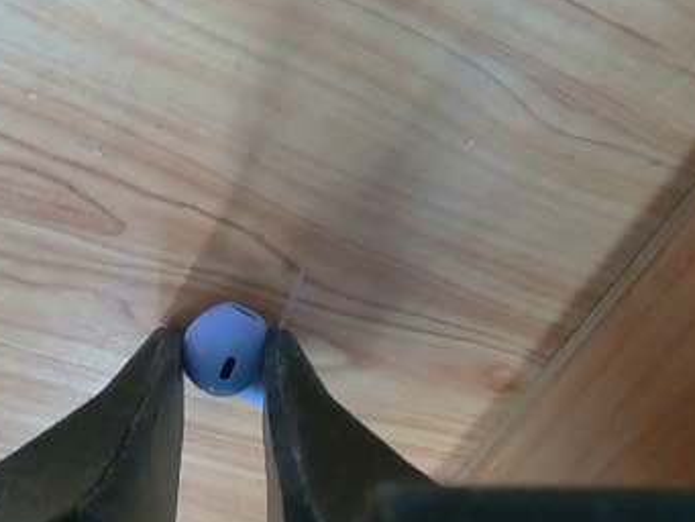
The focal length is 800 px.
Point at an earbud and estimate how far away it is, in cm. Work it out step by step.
Position in the image: (227, 337)
Opposite edges: (219, 393), (230, 302)
Size in the image = √((230 - 219)² + (393 - 302)²) = 92 px
Actual size ≈ 1.7 cm
Distance from the camera = focal length × actual size / size in the image = 800 × 1.7 / 92 = 14.8 cm
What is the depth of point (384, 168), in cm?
12.8
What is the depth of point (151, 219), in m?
0.134
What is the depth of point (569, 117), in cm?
12.2
